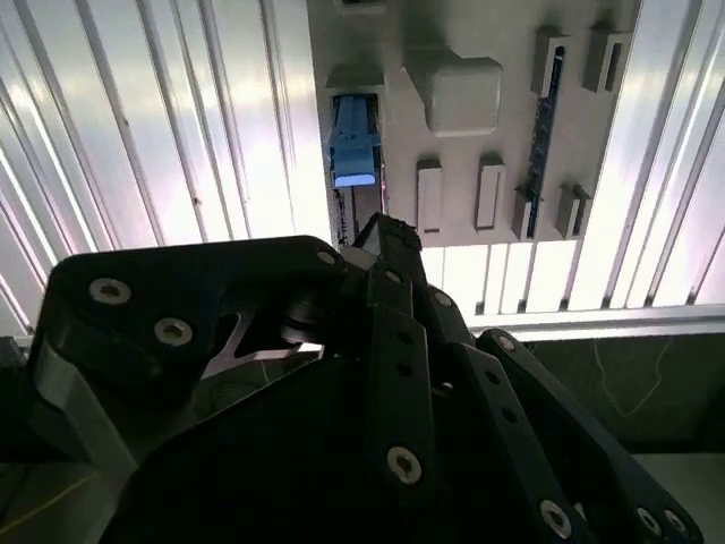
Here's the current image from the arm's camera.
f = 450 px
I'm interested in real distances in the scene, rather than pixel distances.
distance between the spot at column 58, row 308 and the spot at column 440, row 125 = 159 millimeters
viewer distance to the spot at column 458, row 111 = 184 millimeters
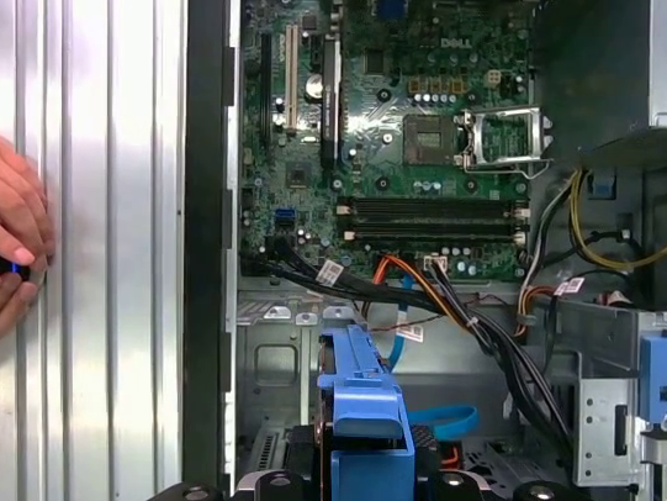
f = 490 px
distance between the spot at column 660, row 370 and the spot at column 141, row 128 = 421 millimeters
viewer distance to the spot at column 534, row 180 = 431 millimeters
